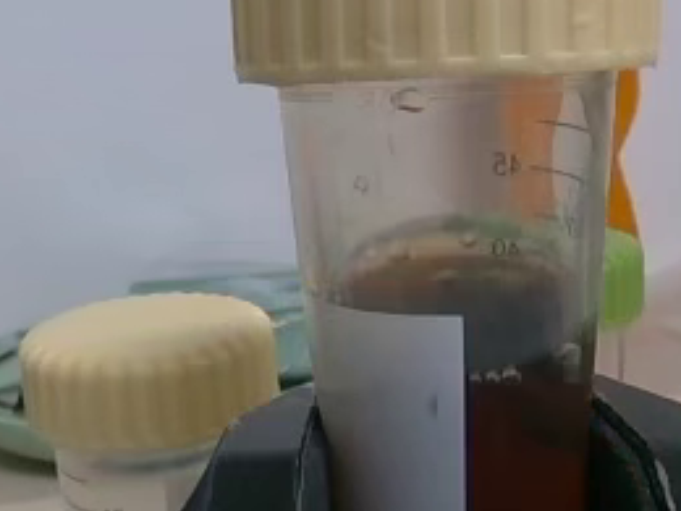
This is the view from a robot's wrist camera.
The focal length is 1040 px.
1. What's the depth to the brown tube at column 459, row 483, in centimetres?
7.8cm, roughly.
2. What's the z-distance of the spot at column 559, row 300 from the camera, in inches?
About 3.1in.
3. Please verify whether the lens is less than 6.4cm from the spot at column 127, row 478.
no
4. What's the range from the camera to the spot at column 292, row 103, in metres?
Its depth is about 0.083m.
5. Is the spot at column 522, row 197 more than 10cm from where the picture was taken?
no
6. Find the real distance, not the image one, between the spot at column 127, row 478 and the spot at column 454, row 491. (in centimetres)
7.1cm
